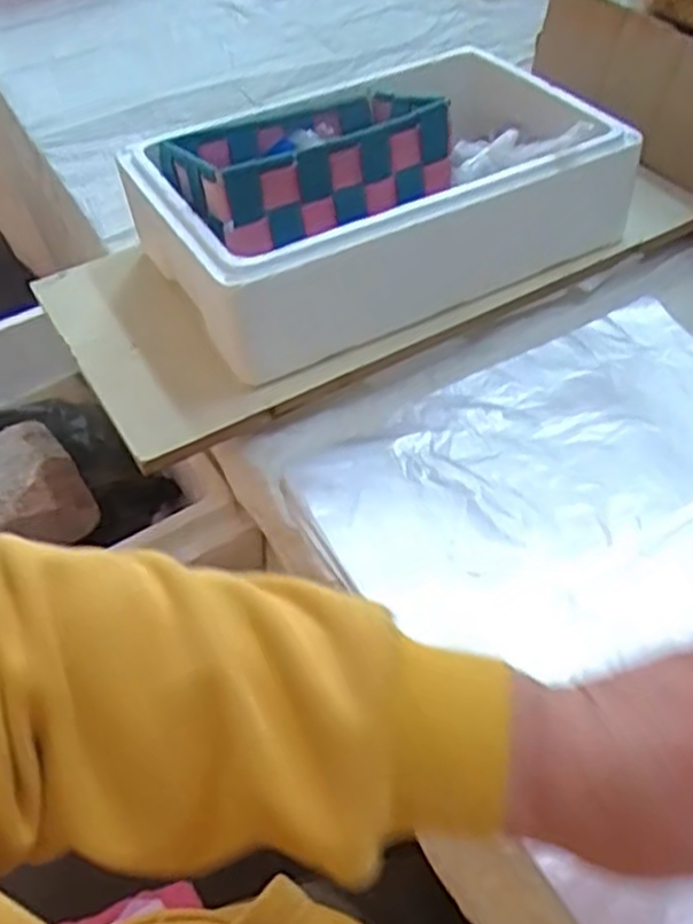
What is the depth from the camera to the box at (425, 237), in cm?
62.1
